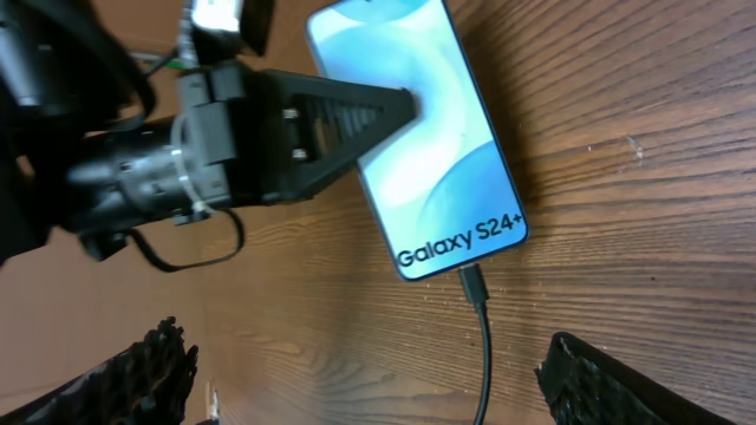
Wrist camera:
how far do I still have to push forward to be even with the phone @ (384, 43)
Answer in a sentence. The gripper's remaining advance to be level with the phone @ (384, 43) is 149 millimeters.
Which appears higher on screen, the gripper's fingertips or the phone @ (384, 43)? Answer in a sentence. In the image, the phone @ (384, 43) appears higher than the gripper's fingertips.
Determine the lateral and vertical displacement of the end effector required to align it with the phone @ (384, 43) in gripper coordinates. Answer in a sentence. To line the gripper up with the phone @ (384, 43) in its own frame, it should move 4 millimeters to the right and 68 millimeters up.
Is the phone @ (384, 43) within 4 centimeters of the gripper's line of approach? No
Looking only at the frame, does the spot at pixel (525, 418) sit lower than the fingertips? Yes.
